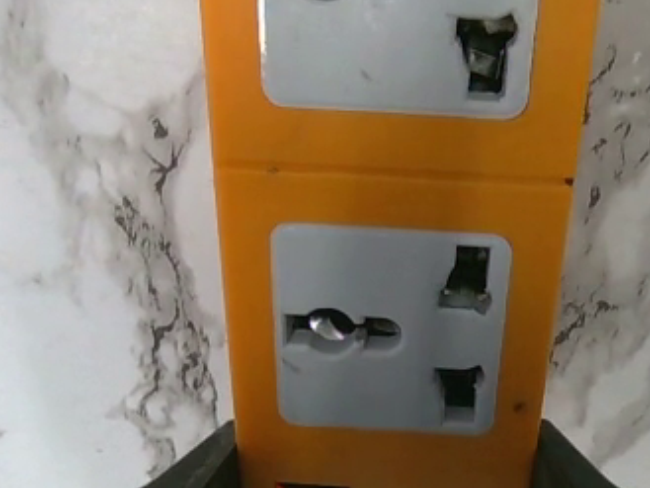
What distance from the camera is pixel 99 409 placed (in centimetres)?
19.1

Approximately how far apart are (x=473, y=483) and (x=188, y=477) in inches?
1.74

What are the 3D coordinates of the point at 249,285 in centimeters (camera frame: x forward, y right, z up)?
(11.3, -1.1, -0.6)

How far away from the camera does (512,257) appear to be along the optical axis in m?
0.10

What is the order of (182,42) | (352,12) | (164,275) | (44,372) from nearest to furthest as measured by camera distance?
1. (352,12)
2. (182,42)
3. (164,275)
4. (44,372)

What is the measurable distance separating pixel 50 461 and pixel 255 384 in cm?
10.9

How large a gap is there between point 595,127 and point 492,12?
4.9cm

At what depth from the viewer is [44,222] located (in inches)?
6.70

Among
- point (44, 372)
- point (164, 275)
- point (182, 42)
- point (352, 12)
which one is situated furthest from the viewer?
point (44, 372)

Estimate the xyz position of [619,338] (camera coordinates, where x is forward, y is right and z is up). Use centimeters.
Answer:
(15.1, 6.0, -1.9)

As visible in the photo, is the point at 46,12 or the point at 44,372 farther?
the point at 44,372

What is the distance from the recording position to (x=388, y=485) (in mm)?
122

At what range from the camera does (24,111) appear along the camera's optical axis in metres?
0.16

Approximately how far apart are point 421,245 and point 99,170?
0.08 m

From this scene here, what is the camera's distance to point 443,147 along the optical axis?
10.1 centimetres

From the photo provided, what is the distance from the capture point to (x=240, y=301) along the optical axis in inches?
4.52

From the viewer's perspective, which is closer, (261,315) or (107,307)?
(261,315)

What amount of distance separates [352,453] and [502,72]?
6.2cm

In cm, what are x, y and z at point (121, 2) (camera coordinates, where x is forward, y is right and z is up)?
(14.5, -3.5, 4.1)

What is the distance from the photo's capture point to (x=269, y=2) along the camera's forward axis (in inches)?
3.91

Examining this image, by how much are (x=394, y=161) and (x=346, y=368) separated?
0.03m

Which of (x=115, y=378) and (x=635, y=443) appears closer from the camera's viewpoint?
(x=635, y=443)

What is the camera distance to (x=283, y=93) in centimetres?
10.3
